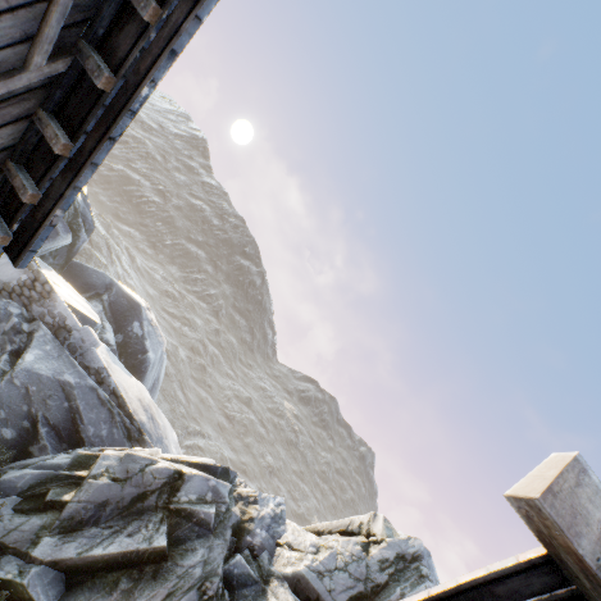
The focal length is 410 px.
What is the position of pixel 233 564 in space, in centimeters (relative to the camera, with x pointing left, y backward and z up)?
(138, -785, -542)

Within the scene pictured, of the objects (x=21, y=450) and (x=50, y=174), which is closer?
(x=50, y=174)

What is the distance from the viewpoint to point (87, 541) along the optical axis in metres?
7.12

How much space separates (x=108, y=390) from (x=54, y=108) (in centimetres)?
1153

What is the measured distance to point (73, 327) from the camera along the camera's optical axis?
12.6 m

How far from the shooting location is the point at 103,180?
77262 millimetres

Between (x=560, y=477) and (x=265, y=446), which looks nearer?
(x=560, y=477)

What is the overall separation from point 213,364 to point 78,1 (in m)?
68.2

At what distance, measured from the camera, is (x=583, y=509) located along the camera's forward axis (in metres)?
1.96

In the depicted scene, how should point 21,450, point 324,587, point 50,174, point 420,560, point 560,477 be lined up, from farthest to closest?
point 21,450, point 420,560, point 324,587, point 50,174, point 560,477

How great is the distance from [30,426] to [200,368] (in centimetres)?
5007

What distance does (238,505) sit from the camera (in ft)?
31.0

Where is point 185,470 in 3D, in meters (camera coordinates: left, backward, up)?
(2.67, -8.96, -3.96)

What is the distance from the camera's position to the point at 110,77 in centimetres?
233

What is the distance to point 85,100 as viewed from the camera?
246 cm

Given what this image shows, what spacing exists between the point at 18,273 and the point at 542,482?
48.9 feet

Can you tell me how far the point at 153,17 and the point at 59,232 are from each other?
16.8 metres

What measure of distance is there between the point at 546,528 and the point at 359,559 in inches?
308

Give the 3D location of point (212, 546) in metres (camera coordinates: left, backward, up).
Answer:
(1.85, -7.96, -5.12)

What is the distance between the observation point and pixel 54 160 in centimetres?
258

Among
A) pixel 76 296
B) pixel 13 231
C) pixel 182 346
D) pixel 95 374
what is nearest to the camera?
pixel 13 231

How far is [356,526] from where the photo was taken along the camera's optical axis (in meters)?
10.0

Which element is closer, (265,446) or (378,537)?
(378,537)
